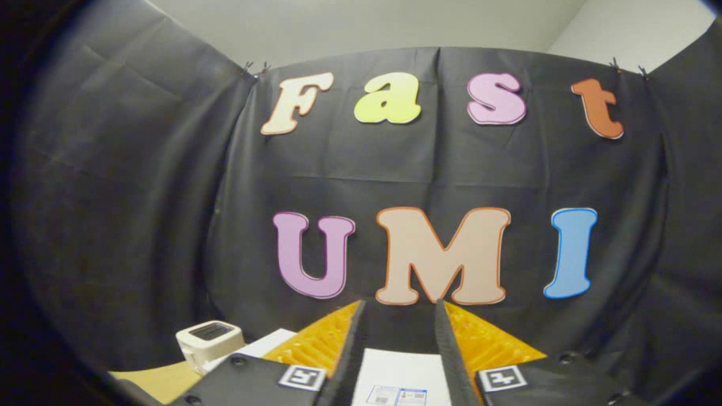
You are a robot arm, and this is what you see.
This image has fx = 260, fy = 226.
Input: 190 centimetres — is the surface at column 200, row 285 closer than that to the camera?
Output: yep
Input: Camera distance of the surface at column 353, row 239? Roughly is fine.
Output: 74 centimetres
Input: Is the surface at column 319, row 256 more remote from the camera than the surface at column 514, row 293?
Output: yep
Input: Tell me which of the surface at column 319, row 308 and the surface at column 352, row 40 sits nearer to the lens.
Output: the surface at column 319, row 308
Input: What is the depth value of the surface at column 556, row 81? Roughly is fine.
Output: 62 centimetres
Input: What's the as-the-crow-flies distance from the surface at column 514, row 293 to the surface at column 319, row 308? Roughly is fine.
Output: 59 centimetres
